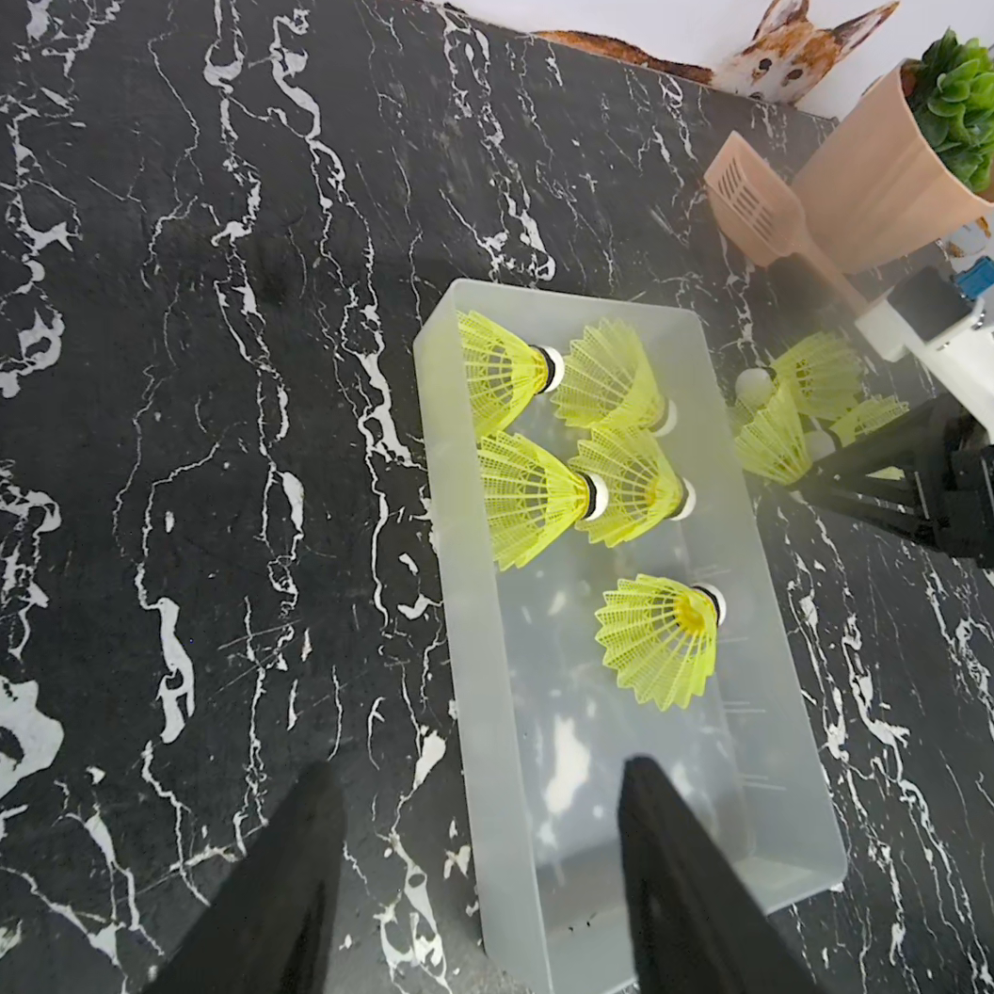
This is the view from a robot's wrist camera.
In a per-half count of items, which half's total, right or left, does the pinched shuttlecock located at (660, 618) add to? right
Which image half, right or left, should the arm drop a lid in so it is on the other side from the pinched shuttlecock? left
